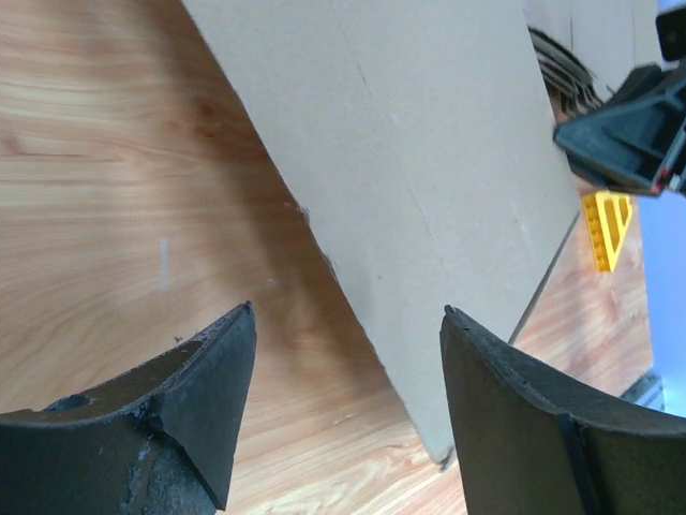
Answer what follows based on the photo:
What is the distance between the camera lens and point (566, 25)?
48.0cm

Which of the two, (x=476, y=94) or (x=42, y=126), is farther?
(x=476, y=94)

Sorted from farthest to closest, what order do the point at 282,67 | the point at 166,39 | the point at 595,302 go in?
the point at 595,302, the point at 166,39, the point at 282,67

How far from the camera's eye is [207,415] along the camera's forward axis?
9.7 cm

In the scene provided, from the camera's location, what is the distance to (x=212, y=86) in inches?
8.43

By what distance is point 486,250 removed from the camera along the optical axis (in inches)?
9.37

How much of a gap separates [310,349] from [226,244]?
0.071 meters

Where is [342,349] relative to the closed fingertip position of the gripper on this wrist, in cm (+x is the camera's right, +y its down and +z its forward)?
(-0.2, 3.2, 10.9)

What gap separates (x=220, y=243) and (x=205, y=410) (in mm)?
124

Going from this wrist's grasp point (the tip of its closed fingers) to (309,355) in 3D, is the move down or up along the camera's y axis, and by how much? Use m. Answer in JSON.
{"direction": "down", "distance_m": 0.032}

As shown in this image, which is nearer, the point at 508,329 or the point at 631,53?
the point at 508,329

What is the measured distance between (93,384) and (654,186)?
1.197 ft

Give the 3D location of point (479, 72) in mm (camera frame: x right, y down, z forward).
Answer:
(73, -98, 245)

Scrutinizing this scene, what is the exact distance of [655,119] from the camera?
0.321m

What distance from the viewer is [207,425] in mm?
98

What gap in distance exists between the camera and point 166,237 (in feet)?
0.639

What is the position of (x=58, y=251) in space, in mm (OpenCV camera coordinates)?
(-102, -2, 168)

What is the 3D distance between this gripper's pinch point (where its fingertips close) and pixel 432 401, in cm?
7.4

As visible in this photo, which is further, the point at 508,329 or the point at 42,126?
the point at 508,329

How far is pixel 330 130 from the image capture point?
16.3 centimetres

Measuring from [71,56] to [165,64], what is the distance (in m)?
0.037

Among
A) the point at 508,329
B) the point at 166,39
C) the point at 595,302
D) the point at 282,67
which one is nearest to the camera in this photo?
the point at 282,67

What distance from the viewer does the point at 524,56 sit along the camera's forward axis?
29.3 centimetres

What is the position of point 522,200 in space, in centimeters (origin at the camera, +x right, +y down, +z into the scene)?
(10.7, -3.4, 27.3)

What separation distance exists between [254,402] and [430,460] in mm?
147

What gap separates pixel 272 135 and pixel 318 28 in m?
0.044

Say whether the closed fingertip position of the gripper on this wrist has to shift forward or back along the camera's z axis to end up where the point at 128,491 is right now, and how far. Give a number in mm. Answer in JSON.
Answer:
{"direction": "back", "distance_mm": 86}
